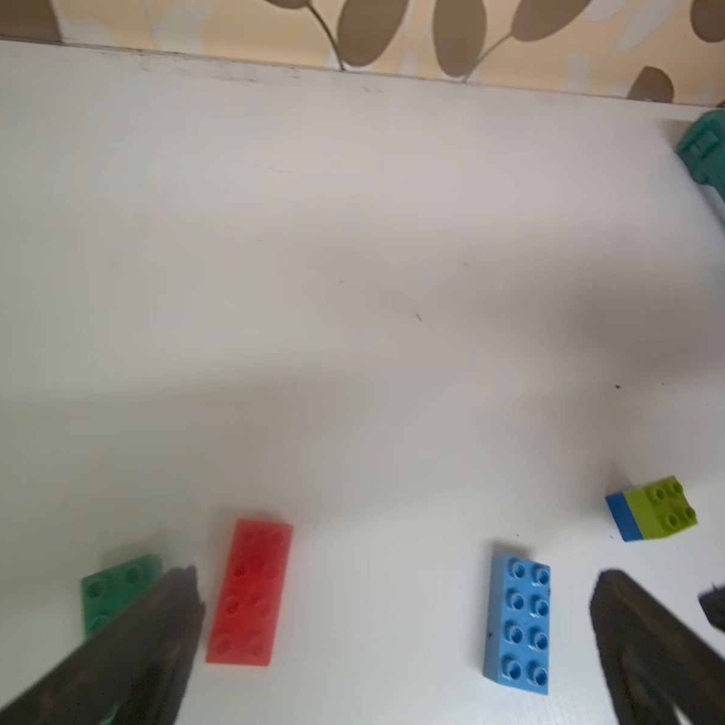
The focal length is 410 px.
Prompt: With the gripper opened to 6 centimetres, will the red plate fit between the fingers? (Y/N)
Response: Y.

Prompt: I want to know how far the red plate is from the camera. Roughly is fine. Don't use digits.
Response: Twenty-one centimetres.

